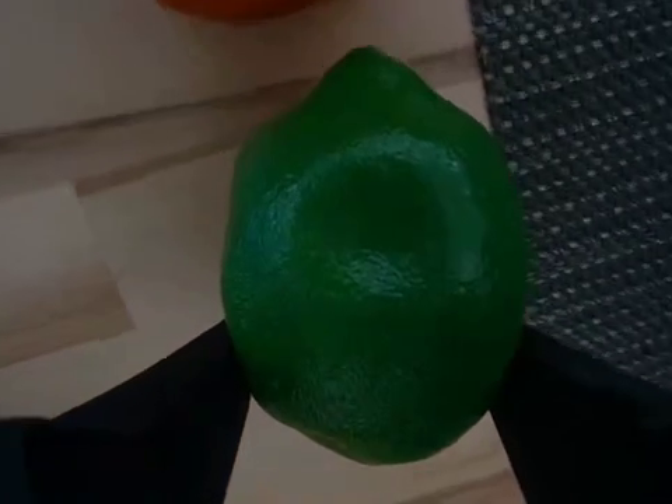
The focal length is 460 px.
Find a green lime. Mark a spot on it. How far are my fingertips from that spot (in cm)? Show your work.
Where the fingertips would meet: pixel (368, 336), depth ≈ 11.0 cm
Green lime: pixel (373, 252), depth ≈ 7.3 cm
Ahead = object depth - fingertip depth = 7.3 - 11.0 = -3.7 cm
Right of the fingertips ≈ -0.3 cm
Down from the fingertips ≈ -2.0 cm
Total distance = sqrt(ahead^2 + right^2 + down^2) = sqrt((-3.7)^2 + (-0.3)^2 + (-2.0)^2) = 4.2 cm
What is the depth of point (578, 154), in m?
0.13
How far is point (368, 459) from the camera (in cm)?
8.4
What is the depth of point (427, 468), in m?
0.16
